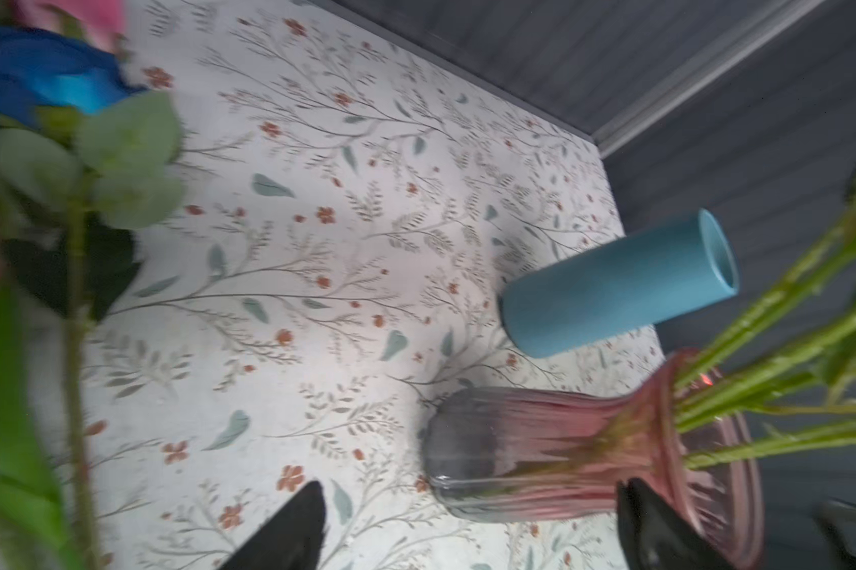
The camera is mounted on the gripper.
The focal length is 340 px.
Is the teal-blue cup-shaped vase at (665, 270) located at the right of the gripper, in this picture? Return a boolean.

True

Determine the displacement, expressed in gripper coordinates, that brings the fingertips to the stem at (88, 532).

Left: 19.7 centimeters, down: 8.9 centimeters and forward: 4.4 centimeters

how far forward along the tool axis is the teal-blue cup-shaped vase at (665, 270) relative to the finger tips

18.9 centimeters

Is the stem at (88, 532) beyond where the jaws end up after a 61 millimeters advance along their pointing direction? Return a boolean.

False

